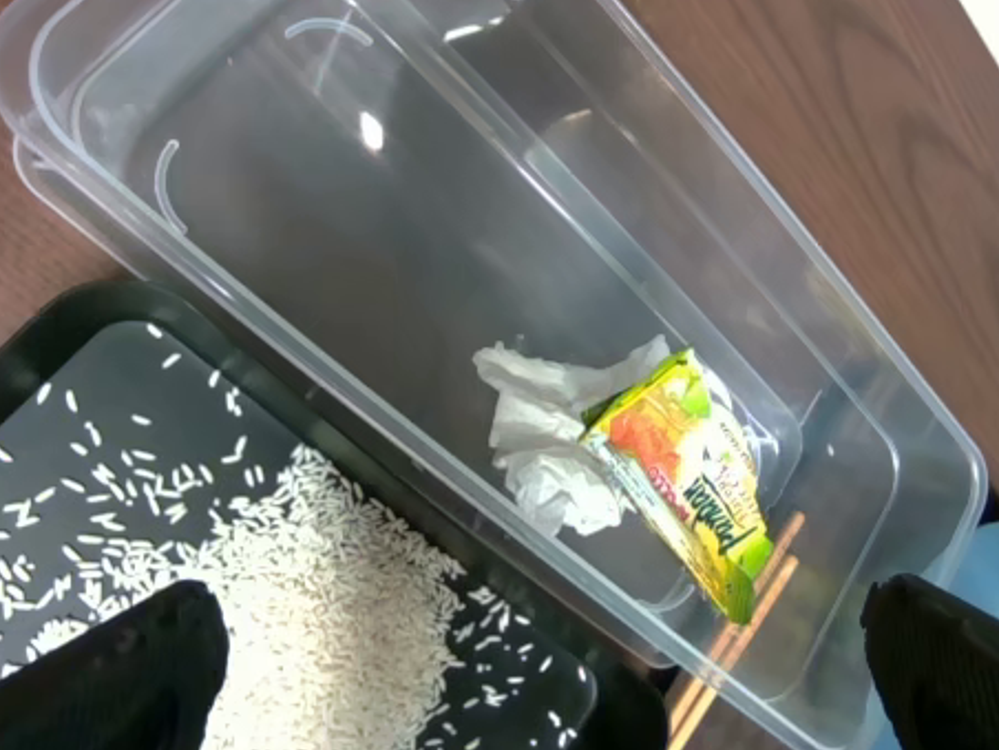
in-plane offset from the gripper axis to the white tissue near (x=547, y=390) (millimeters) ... right by 3, down by 60
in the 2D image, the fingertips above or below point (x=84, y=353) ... below
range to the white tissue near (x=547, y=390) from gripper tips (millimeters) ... 184
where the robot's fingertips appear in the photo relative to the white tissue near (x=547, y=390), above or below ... below
